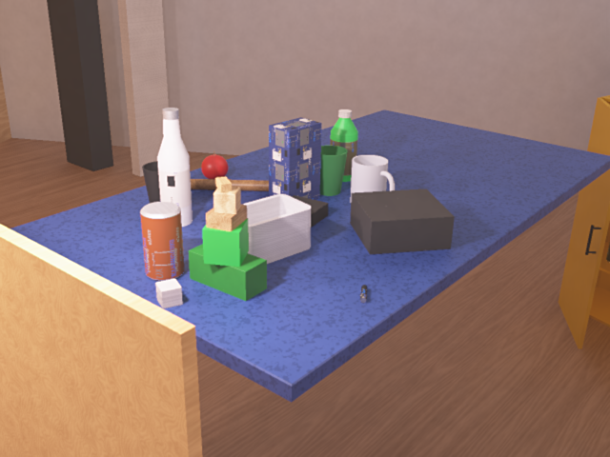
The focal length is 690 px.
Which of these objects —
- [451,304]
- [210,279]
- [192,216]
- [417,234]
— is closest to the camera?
[210,279]

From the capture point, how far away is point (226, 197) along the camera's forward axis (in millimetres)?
1069

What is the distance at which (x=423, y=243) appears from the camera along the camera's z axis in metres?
1.281

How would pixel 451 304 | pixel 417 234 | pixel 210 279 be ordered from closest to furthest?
pixel 210 279 < pixel 417 234 < pixel 451 304

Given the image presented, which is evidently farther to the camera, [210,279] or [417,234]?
[417,234]

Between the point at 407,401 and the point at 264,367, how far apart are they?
146.2 centimetres

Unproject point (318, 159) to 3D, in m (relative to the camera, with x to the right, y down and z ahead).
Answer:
(0.030, -0.150, 1.487)

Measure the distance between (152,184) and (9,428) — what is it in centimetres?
53.7

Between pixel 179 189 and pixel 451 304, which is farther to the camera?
pixel 451 304

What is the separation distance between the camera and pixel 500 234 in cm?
136.5

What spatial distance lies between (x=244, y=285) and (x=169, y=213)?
0.561 feet

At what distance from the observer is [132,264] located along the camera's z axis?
47.93 inches

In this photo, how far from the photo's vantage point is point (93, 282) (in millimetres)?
795

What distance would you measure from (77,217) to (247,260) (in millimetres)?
473

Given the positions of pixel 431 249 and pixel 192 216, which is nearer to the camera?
pixel 431 249

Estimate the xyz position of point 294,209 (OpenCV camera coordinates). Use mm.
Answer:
(-19, -35, 1295)

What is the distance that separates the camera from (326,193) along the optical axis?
5.054 feet

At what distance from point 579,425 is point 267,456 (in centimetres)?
100.6

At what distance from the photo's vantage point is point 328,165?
4.935ft

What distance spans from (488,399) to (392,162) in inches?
39.42

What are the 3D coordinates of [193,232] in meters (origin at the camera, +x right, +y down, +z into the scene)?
(-0.218, 0.008, 1.346)

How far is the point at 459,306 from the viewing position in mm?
2879

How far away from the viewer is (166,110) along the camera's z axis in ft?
4.240
